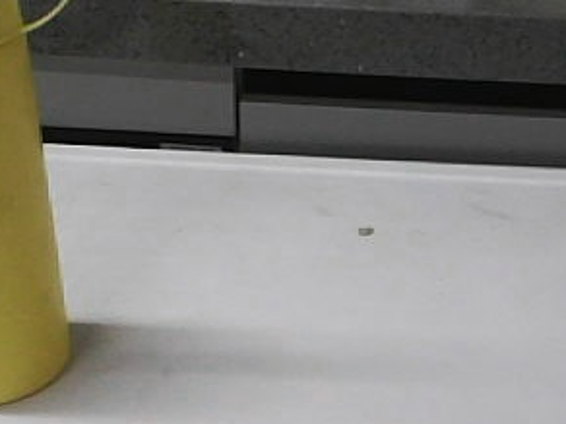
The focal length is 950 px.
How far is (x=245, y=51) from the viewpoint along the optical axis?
55.6cm

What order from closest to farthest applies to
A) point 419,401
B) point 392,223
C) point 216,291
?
point 419,401 → point 216,291 → point 392,223

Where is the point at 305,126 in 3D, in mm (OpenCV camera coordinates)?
(14, -53, 592)

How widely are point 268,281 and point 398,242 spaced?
0.08 meters

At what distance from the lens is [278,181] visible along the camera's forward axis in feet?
1.84

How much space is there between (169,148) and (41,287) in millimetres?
254

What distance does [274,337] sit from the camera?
422 millimetres

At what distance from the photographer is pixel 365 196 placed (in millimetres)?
543

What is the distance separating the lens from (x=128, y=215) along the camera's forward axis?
522 millimetres

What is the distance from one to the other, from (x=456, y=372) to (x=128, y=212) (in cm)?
21.4

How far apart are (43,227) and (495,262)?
229 mm

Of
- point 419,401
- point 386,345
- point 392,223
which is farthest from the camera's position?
point 392,223

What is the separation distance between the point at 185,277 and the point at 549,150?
251 mm

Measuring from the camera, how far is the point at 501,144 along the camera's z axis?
0.58 m

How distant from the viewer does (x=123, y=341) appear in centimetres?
41.8

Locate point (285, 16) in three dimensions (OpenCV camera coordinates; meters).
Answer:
(0.002, -0.110, 0.543)

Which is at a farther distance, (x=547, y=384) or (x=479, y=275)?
(x=479, y=275)

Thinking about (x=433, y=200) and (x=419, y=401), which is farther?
(x=433, y=200)

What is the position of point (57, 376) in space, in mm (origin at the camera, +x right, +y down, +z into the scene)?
(-92, 67, 392)

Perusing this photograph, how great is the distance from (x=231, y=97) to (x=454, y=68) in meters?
0.14

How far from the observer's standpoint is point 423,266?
1.558ft

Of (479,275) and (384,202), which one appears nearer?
(479,275)

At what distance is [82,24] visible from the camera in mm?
560
